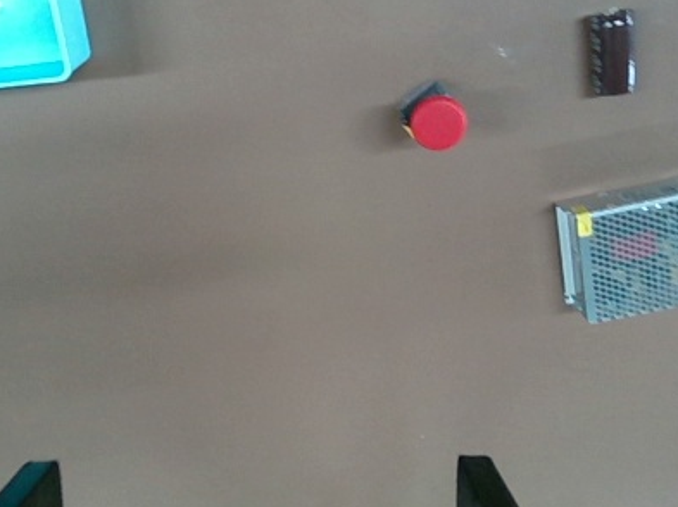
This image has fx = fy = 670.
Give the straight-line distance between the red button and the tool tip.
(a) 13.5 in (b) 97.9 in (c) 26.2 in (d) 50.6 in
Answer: a
